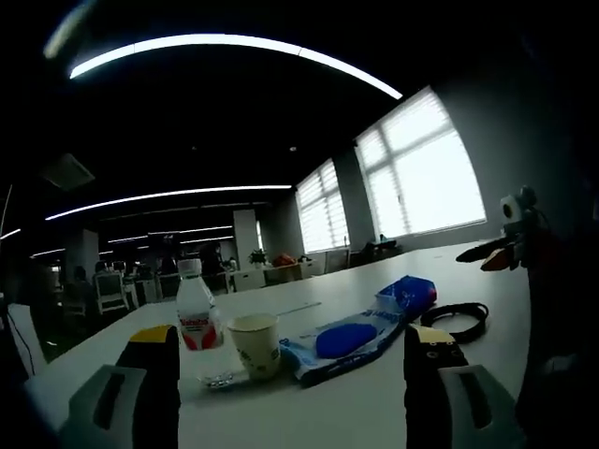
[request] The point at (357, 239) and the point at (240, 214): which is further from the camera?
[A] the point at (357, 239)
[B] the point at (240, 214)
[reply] [B] the point at (240, 214)
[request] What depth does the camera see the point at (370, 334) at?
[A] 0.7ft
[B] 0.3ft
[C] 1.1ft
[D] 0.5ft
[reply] [A] 0.7ft
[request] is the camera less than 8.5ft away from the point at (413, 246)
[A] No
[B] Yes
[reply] [B] Yes
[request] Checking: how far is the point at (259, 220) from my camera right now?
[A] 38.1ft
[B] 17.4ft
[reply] [B] 17.4ft
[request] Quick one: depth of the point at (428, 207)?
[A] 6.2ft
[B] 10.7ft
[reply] [A] 6.2ft
